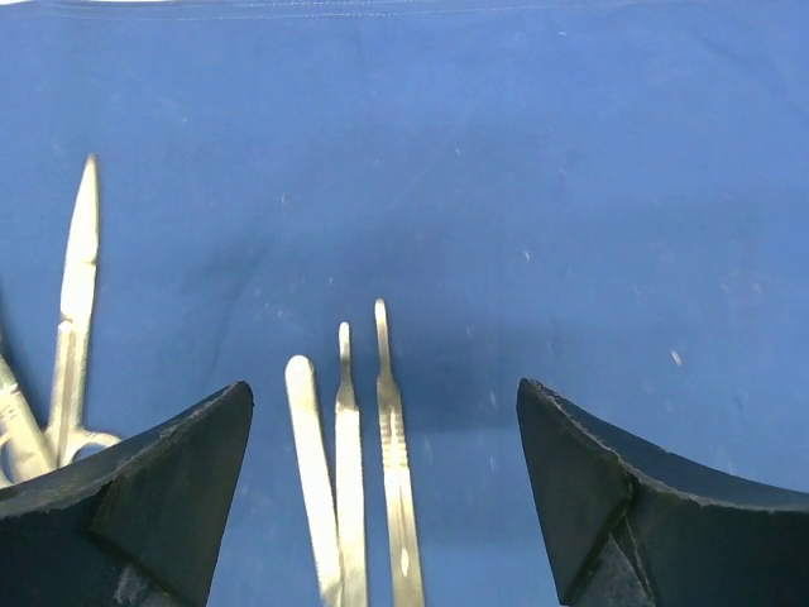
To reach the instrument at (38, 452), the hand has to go left.
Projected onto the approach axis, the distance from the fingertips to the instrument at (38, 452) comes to 0.3 in.
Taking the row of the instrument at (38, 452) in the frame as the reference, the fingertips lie above it.
